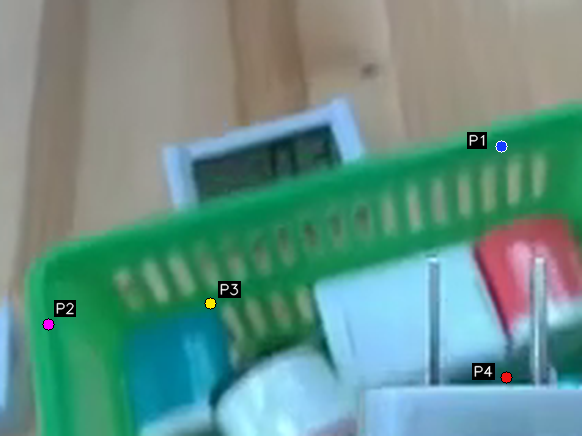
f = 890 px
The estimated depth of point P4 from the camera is twenty-two centimetres.
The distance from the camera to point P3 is twenty-four centimetres.
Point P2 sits twenty-one centimetres from the camera.
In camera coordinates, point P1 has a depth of twenty-three centimetres.
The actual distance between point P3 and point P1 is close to nine centimetres.
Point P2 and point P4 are eleven centimetres apart.
